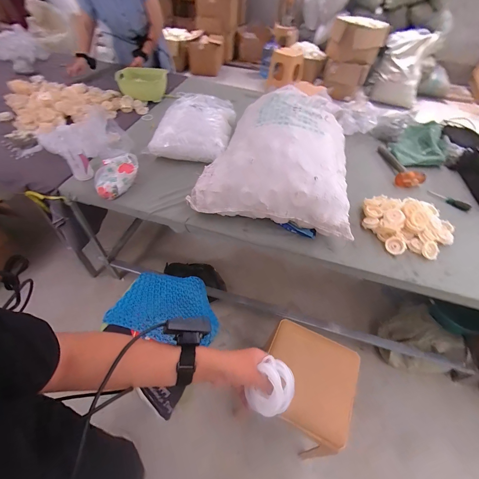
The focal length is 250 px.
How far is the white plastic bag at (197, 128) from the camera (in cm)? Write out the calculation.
Edge pixels: (154, 131), (233, 131)
Physical size ≈ 34.1 cm
Size in the image = 233 − 154 = 79 px
Distance = focal length × physical size / size in the image = 250 × 34.1 / 79 = 107.9 cm
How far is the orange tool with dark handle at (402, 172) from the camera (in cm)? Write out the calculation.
Edge pixels: (377, 149), (424, 182)
Physical size ≈ 25.0 cm
Size in the image = √((424 − 377)² + (182 − 149)²) = 57 px
Distance = focal length × physical size / size in the image = 250 × 25.0 / 57 = 109.6 cm
